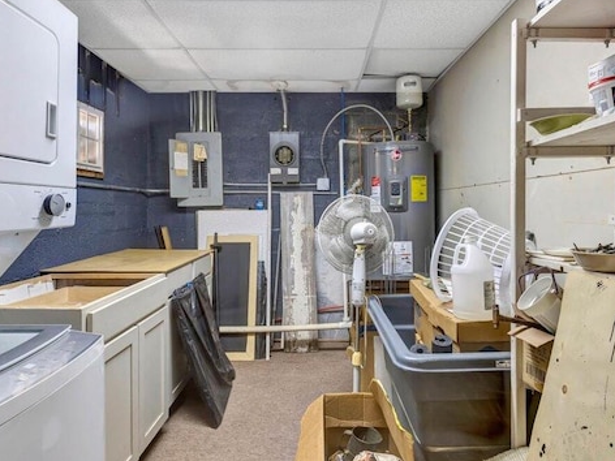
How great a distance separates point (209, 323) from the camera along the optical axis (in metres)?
2.84

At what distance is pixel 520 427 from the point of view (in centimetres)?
127

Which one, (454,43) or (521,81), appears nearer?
(521,81)

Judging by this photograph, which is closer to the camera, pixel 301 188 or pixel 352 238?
pixel 352 238

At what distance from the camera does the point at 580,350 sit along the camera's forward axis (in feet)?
3.05

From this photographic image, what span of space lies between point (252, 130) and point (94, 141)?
1441 mm

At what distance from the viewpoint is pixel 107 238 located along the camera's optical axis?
3.14m

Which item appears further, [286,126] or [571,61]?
[286,126]

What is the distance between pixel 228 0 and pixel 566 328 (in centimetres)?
214

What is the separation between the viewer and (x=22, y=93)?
3.81 ft

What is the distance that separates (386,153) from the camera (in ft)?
10.7

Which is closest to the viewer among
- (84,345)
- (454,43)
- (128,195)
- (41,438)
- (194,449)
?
(41,438)

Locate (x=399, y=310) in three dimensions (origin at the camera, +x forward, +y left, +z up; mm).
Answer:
(2504, -561, -490)

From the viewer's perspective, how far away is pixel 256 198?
12.9 ft

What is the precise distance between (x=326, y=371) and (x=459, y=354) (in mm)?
2023

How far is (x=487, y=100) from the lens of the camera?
2532 mm

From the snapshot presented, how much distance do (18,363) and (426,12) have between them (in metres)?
2.43

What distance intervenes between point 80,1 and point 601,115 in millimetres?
2417

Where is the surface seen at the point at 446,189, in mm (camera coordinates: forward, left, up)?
(3352, -1126, 331)

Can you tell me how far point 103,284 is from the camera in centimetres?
226

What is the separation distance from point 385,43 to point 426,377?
220 cm

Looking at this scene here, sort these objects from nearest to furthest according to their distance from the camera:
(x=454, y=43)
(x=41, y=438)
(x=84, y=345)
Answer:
(x=41, y=438) → (x=84, y=345) → (x=454, y=43)

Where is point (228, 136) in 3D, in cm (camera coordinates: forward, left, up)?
(391, 74, 88)
